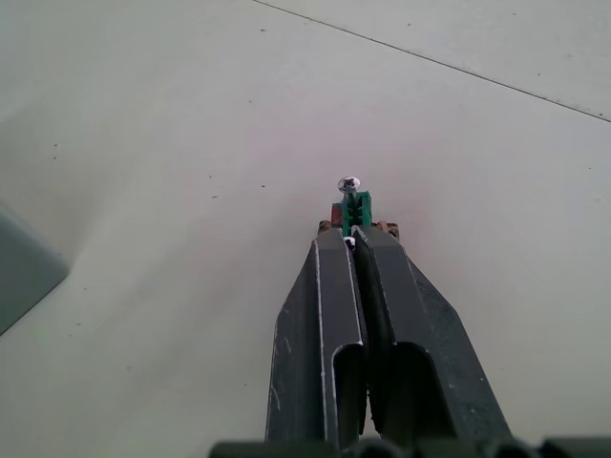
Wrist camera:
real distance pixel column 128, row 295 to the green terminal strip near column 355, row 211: 81 millimetres
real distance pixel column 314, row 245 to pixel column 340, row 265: 10 millimetres
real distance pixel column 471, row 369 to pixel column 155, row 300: 98 millimetres
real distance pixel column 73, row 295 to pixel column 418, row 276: 118 millimetres
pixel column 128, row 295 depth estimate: 125 millimetres
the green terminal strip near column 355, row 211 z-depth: 108 millimetres
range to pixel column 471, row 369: 59 millimetres
